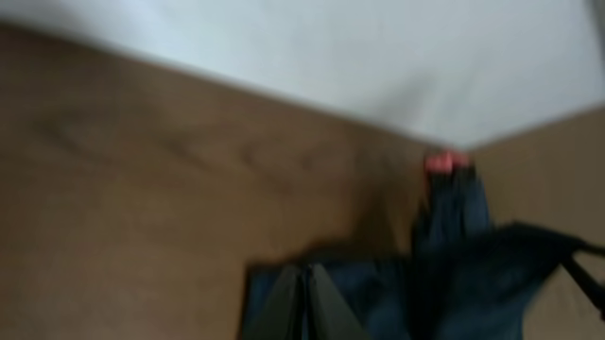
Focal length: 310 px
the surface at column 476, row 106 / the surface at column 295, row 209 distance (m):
0.464
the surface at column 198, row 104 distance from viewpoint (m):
0.384
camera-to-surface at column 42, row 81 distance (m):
0.281
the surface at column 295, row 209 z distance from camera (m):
0.442
